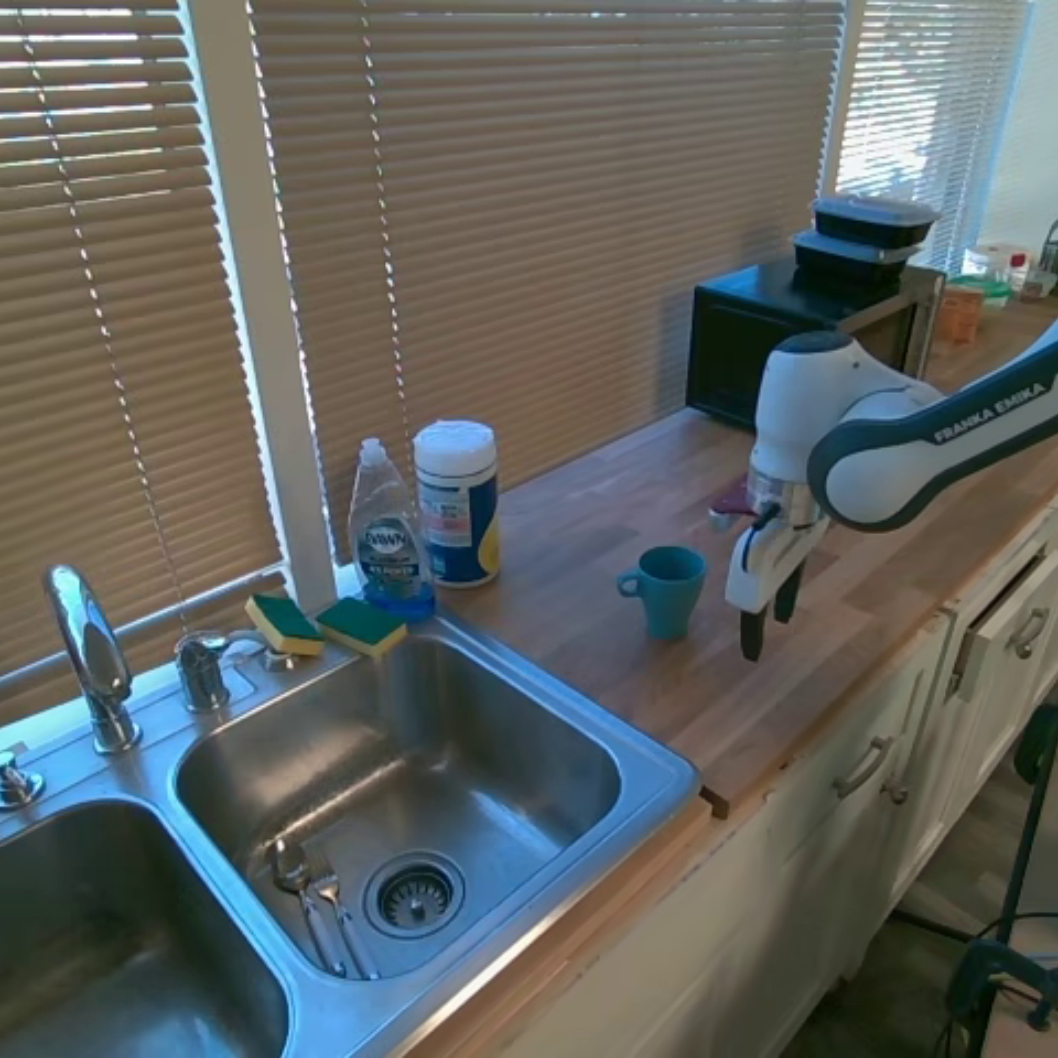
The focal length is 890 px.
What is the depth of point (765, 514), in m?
0.86
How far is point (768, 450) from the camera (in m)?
0.86
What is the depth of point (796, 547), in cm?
92.3
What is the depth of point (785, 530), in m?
0.88
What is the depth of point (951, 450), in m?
0.69
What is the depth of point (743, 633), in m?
0.95
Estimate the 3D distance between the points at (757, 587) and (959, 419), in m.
0.25
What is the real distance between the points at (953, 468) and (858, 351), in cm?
15.8
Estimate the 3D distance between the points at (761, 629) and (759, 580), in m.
0.10
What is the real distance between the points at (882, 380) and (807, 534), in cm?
20.3
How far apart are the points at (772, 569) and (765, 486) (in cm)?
8.3
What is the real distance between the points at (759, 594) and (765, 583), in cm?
1.5
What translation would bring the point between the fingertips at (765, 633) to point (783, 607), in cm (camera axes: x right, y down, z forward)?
2.5, -2.8, 1.9
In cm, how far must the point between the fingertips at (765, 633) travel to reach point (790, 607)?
4.5
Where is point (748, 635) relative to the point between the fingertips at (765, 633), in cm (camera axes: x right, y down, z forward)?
-3.2, -0.4, -5.1
